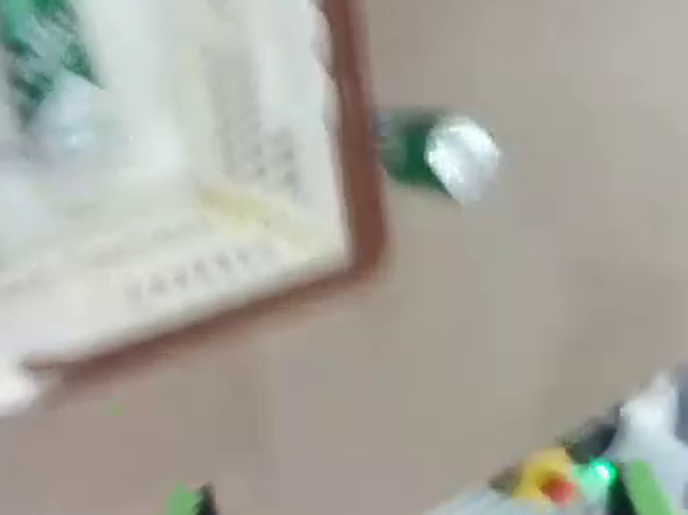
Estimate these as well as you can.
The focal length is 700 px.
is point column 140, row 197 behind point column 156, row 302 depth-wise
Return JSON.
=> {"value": true}
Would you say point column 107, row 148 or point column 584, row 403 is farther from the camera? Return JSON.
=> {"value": "point column 584, row 403"}
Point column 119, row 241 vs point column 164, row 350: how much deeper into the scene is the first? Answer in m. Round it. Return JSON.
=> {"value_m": 0.17}
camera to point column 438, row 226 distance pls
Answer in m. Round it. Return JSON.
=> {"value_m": 0.58}
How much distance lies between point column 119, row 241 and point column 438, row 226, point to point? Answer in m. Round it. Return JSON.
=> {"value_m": 0.27}
